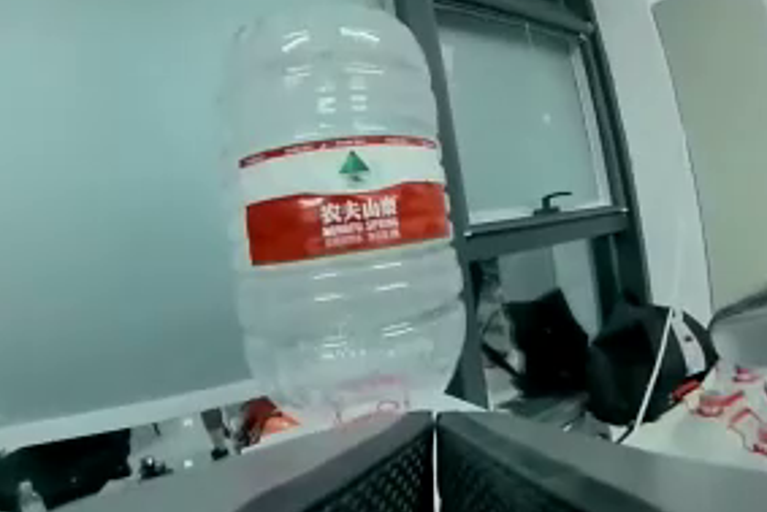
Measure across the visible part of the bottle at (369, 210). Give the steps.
Physical size ≈ 19.8 cm
Edge pixels: (235, 229), (444, 200)
Size in pixels = √((444 − 235)² + (229 − 200)²) = 211 px
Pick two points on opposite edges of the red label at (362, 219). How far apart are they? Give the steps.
Physical size ≈ 18.5 cm
Edge pixels: (248, 234), (447, 209)
Size in pixels = √((447 − 248)² + (234 − 209)²) = 201 px
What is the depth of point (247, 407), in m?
0.858
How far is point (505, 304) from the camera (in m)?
1.617
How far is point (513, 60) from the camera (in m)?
1.410
